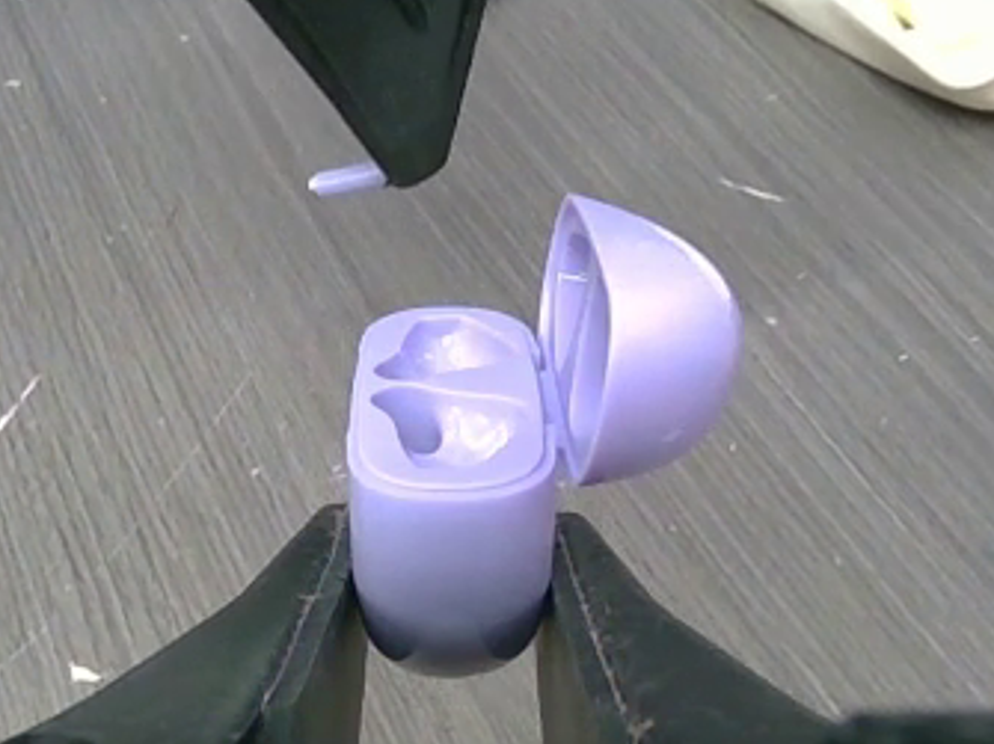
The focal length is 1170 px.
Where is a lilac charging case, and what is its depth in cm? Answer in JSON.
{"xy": [479, 410], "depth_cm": 11.9}
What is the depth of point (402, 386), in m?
0.121
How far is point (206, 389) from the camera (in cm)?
34.0
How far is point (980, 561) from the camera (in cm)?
32.0
